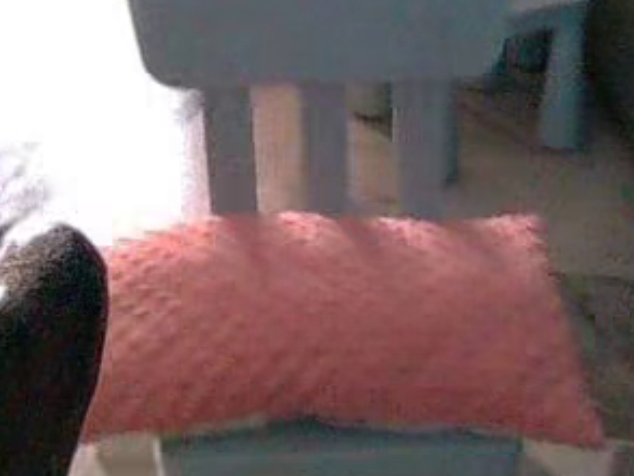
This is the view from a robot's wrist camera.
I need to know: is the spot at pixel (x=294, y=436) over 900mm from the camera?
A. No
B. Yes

A

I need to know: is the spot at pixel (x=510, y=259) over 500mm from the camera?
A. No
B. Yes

B

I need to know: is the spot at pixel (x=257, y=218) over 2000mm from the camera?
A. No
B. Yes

A

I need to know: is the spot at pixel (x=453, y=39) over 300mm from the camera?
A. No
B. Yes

B

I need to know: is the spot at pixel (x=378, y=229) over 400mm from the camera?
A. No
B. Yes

B

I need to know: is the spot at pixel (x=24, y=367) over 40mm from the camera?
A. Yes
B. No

A

